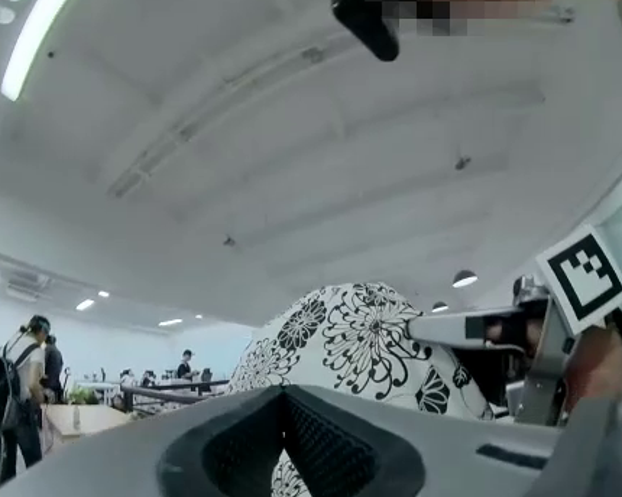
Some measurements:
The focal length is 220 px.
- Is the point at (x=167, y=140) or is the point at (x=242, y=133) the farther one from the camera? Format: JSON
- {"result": "point at (x=242, y=133)"}
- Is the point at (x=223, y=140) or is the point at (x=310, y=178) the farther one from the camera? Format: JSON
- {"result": "point at (x=310, y=178)"}
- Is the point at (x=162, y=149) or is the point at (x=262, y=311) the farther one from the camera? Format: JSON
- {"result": "point at (x=262, y=311)"}
